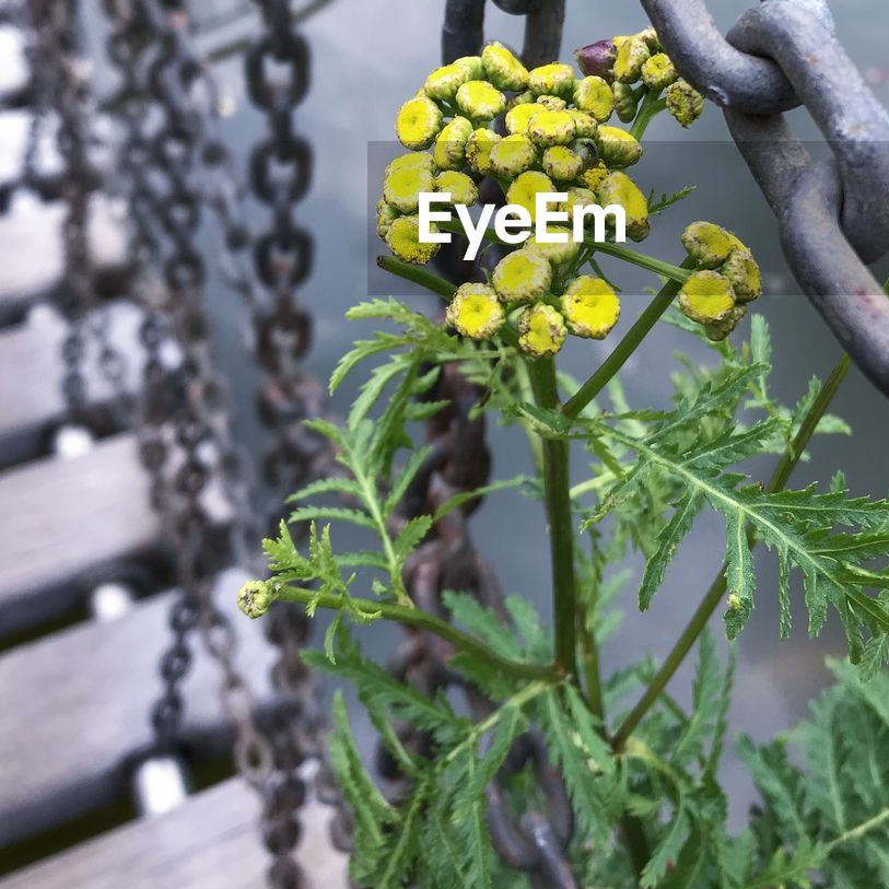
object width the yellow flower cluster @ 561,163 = 66 mm
